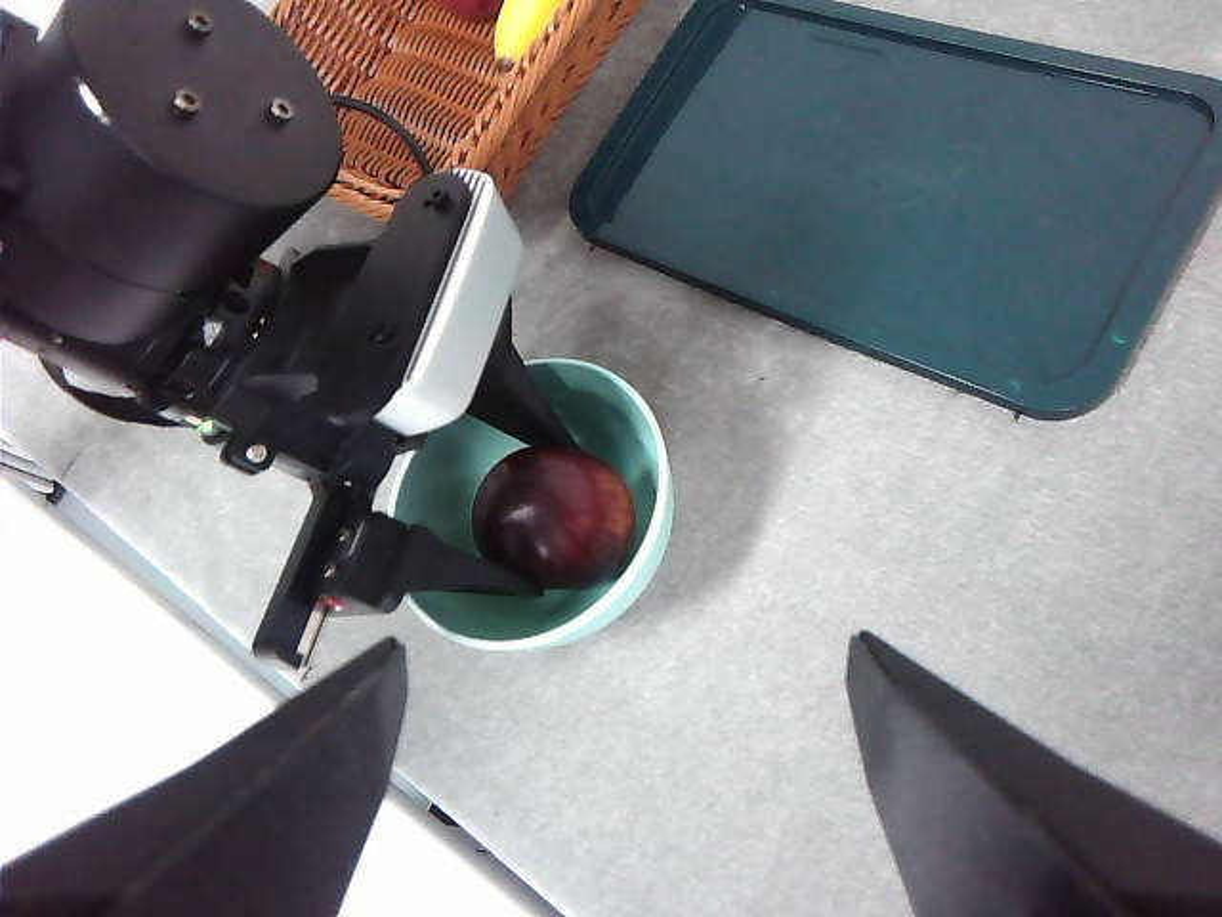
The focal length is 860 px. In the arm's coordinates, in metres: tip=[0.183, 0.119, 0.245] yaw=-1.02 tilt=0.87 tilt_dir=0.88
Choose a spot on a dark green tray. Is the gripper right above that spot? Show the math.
Dark green tray: pixel (917, 191)
Going straight down, the gripper lands at: (844, 787)
Offset right in the picture ≈ 0.057 m
Offset up in the picture ≈ 0.246 m
Picture right, in the arm's axes = (cos(yaw), sin(yaw)) = (cos(-1.02), sin(-1.02)) = (0.523, -0.852)
Picture up, in the arm's axes = (-sin(yaw), cos(yaw)) = (0.852, 0.523)
Move = offset right × picture right + offset up × picture up = 0.057 × (0.523, -0.852) + 0.246 × (0.852, 0.523) = (0.239, 0.080) m
New position = tip + move = (0.183, 0.119) + (0.239, 0.080) = (0.422, 0.199) m
Length of the move = √(0.239² + 0.080²) = 0.252 m
Lined up (within 0.02 m)? 0.252 ≥ 0.02, so no
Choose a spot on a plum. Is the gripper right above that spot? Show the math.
Plum: pixel (556, 512)
Going straight down, the gripper lands at: (844, 787)
Offset right in the picture ≈ -0.084 m
Offset up in the picture ≈ 0.088 m
Picture right, in the arm's axes = (cos(yaw), sin(yaw)) = (cos(-1.02), sin(-1.02)) = (0.523, -0.852)
Picture up, in the arm's axes = (-sin(yaw), cos(yaw)) = (0.852, 0.523)
Move = offset right × picture right + offset up × picture up = -0.084 × (0.523, -0.852) + 0.088 × (0.852, 0.523) = (0.031, 0.118) m
New position = tip + move = (0.183, 0.119) + (0.031, 0.118) = (0.214, 0.237) m
Length of the move = √(0.031² + 0.118²) = 0.122 m
Lined up (within 0.02 m)? 0.122 ≥ 0.02, so no
